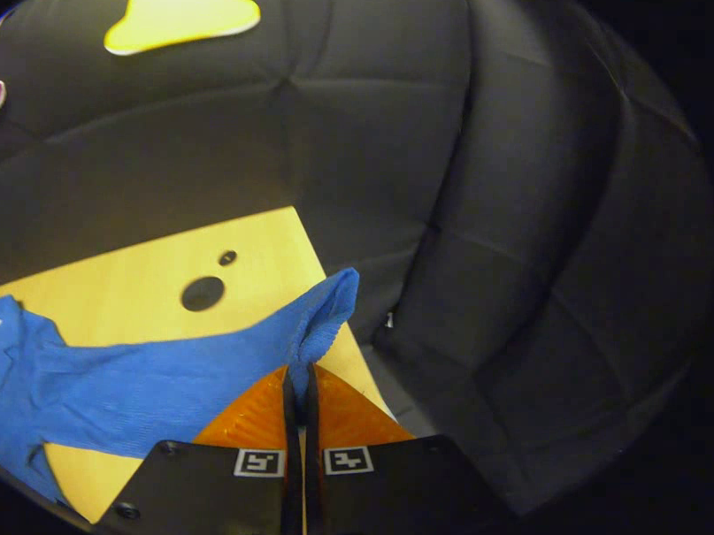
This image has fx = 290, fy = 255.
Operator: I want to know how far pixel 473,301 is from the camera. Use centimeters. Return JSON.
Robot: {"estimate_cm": 52.8}
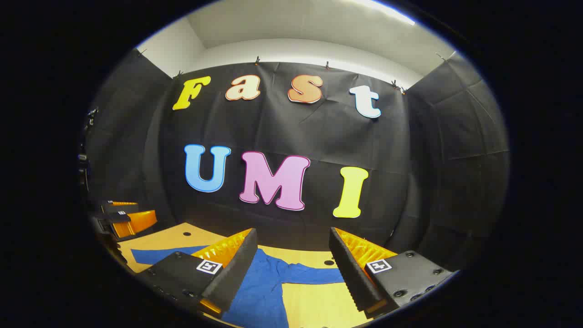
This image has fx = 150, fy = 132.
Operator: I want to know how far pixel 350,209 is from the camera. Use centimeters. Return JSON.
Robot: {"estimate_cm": 72.2}
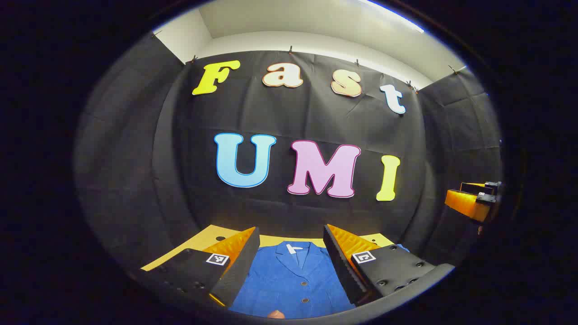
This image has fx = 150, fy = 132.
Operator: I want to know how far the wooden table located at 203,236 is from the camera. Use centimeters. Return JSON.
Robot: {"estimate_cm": 61.4}
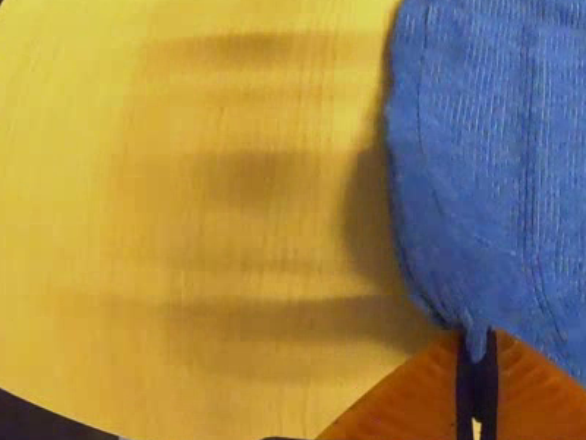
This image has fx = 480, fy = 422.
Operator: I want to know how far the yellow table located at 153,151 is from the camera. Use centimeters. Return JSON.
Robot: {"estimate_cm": 27.5}
